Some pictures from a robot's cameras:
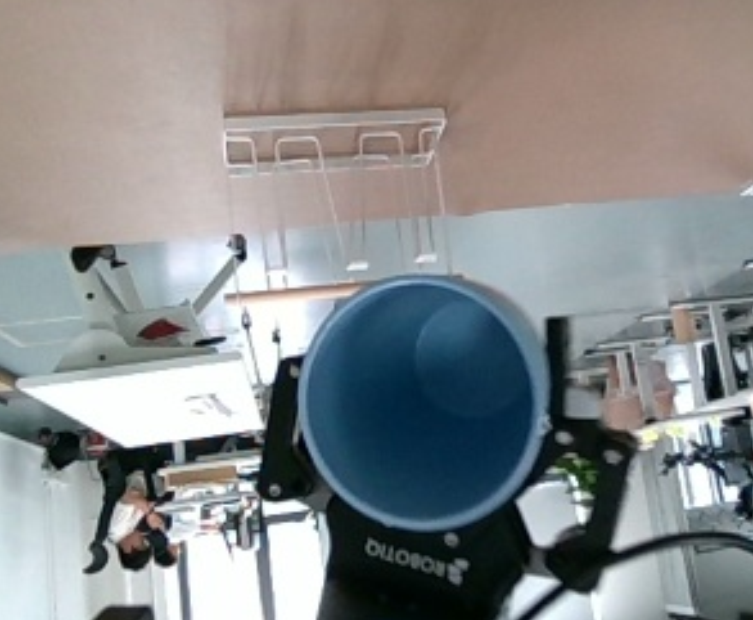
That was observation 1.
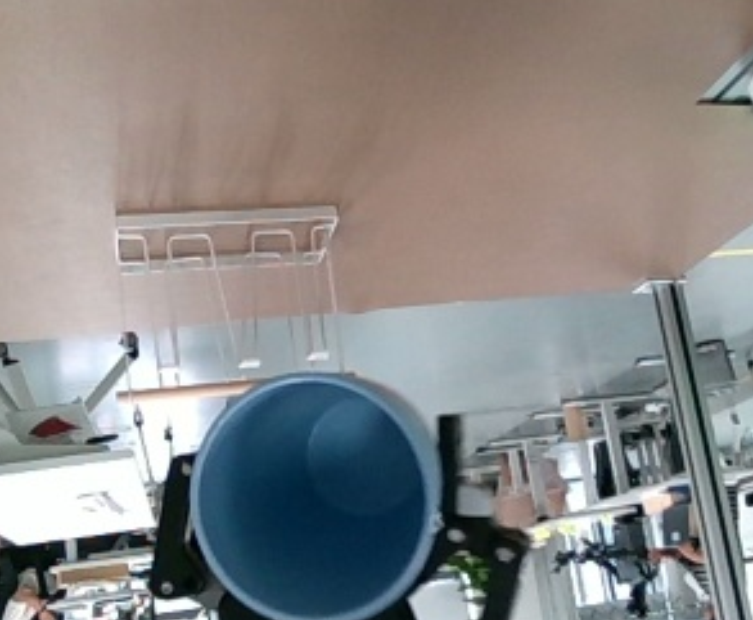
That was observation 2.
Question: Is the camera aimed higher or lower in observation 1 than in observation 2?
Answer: lower

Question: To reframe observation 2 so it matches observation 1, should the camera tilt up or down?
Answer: down

